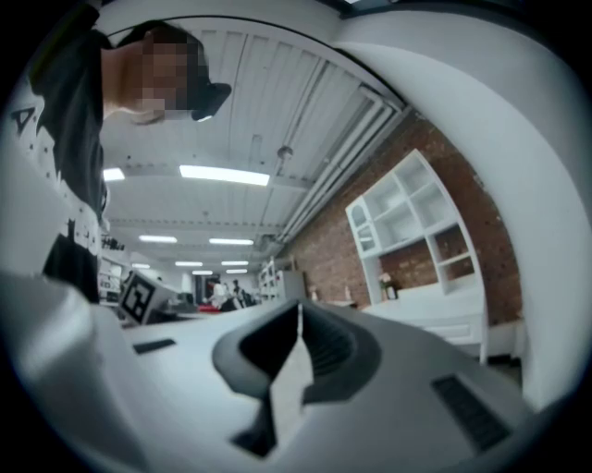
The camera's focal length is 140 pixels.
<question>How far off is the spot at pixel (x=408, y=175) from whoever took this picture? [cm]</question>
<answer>about 111.3 centimetres</answer>
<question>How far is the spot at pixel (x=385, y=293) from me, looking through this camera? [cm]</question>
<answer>about 131.3 centimetres</answer>
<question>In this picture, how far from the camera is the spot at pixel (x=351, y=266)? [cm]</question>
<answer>about 196.8 centimetres</answer>
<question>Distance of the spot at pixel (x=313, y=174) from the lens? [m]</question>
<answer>about 2.366 metres</answer>
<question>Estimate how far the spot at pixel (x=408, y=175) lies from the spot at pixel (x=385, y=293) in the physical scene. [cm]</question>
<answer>about 126.0 centimetres</answer>
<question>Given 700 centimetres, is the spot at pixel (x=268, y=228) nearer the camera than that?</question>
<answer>yes</answer>
